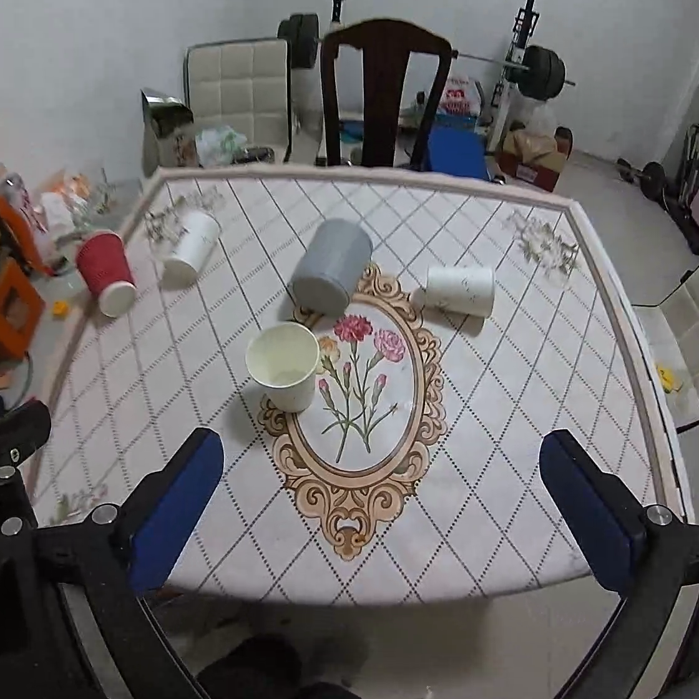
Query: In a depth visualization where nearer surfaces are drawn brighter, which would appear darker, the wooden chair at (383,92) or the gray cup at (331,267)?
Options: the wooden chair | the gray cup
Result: the wooden chair
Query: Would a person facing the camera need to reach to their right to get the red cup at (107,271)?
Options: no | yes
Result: yes
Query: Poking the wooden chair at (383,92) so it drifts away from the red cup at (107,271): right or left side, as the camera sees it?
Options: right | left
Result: left
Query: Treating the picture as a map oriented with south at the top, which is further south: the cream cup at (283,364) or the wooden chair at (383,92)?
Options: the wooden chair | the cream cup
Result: the wooden chair
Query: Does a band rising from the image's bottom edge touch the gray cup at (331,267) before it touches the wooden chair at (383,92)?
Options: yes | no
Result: yes
